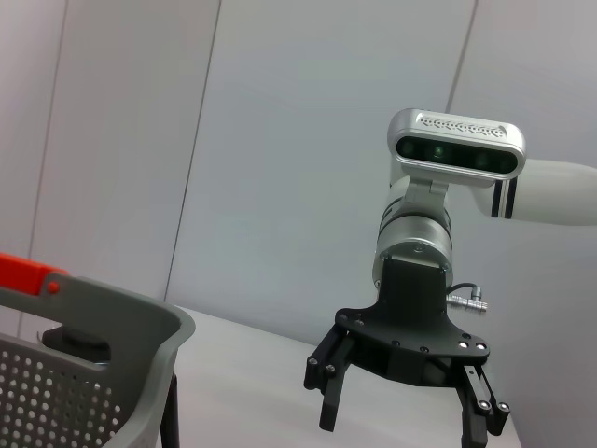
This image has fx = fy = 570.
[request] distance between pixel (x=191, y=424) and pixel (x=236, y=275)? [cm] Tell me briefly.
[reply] Between pixel (x=191, y=424) and pixel (x=236, y=275), the distance is 36.2 centimetres.
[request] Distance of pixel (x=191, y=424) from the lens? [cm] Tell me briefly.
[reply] The scene depth at pixel (x=191, y=424) is 61.1 centimetres.
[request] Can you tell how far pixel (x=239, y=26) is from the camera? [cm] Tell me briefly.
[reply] Looking through the camera, pixel (x=239, y=26) is about 88.6 centimetres away.
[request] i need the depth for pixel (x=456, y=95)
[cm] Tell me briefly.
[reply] Pixel (x=456, y=95) is at a depth of 83.2 centimetres.
